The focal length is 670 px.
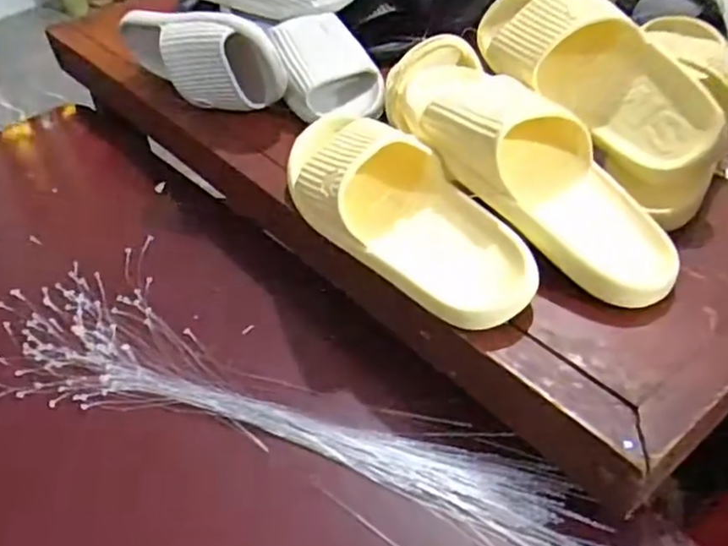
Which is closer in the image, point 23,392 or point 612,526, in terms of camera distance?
point 612,526

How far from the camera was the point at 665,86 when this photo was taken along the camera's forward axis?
1.800ft

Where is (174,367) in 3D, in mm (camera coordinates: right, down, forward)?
(-165, 82, 582)

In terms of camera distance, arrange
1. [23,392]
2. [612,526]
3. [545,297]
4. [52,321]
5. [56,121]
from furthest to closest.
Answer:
1. [56,121]
2. [52,321]
3. [23,392]
4. [545,297]
5. [612,526]

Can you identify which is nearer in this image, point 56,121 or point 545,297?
point 545,297

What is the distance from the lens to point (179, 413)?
546 mm

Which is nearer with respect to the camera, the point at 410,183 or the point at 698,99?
the point at 698,99

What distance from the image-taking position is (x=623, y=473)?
0.415 meters

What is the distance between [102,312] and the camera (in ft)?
2.103

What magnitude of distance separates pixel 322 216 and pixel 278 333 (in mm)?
129

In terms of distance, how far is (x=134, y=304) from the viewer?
64.8 centimetres

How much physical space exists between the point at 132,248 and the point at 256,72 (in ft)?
0.751

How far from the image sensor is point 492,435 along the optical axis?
504 mm

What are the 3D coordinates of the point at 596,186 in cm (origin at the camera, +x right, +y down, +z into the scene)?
(18.4, -6.9, 52.9)

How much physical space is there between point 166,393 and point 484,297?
28.0 cm

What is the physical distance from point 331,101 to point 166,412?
37.8 cm

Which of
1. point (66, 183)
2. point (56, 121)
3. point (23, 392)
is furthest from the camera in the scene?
point (56, 121)

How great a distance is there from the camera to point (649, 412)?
425 millimetres

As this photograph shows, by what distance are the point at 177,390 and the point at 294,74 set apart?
1.105 feet

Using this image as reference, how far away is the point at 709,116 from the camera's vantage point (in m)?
0.523

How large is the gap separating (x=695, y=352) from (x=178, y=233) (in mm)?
525

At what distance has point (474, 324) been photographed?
0.473m

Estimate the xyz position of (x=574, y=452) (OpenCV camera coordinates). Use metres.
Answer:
(0.143, 0.122, 0.453)
